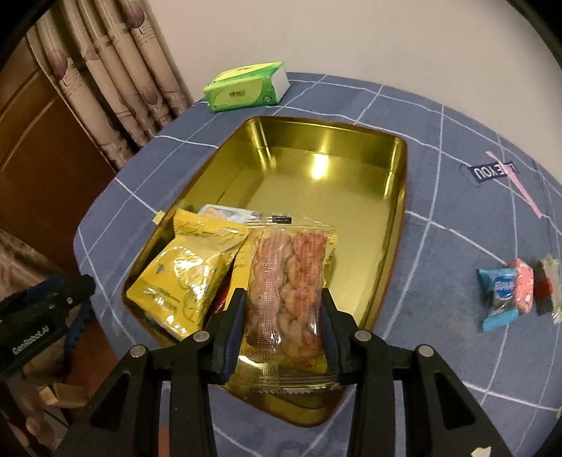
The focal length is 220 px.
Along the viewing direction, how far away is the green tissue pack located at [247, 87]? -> Close to 31.2 cm.
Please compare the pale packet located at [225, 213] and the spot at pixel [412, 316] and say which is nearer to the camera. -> The spot at pixel [412, 316] is closer to the camera.
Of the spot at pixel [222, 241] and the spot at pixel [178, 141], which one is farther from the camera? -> The spot at pixel [178, 141].
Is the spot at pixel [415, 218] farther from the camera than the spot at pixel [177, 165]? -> No
